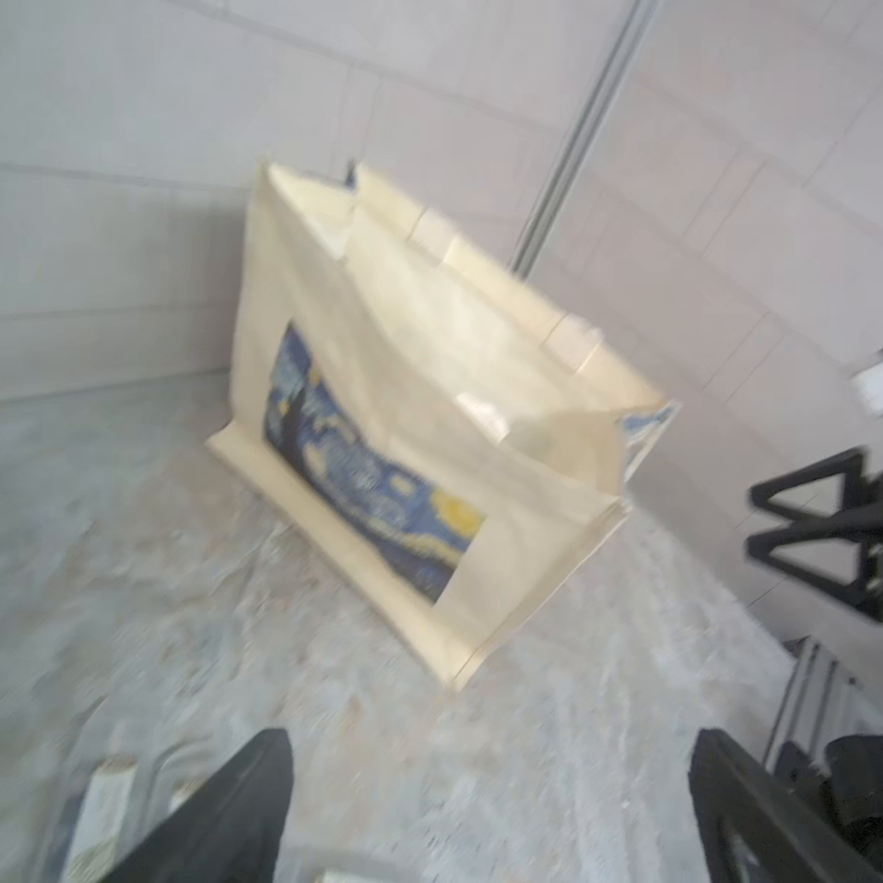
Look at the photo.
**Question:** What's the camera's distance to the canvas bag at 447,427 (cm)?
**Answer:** 30.7 cm

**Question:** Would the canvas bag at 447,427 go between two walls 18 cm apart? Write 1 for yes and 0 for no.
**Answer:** 0

